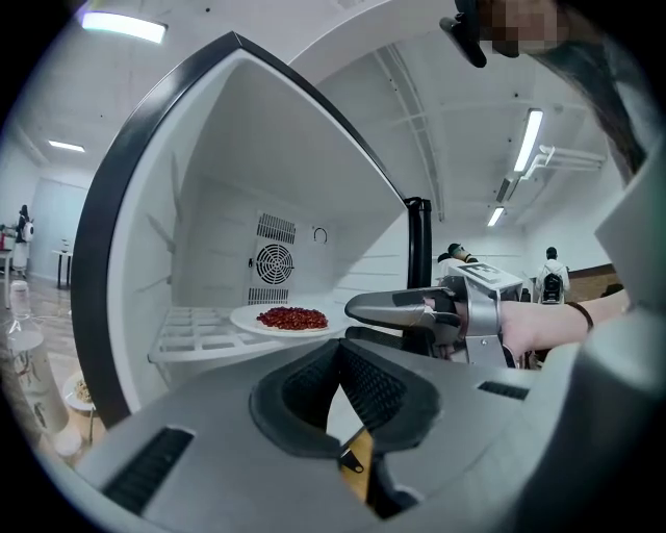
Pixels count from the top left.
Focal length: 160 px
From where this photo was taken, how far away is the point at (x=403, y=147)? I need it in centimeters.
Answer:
195.8 centimeters
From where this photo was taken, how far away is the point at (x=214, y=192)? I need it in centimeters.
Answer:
21.4 centimeters
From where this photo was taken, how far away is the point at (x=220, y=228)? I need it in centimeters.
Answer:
22.6 centimeters
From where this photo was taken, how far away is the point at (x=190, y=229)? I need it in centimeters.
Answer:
19.1 centimeters
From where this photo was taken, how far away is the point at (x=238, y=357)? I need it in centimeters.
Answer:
10.1 centimeters
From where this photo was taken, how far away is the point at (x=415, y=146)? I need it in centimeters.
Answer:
188.6 centimeters
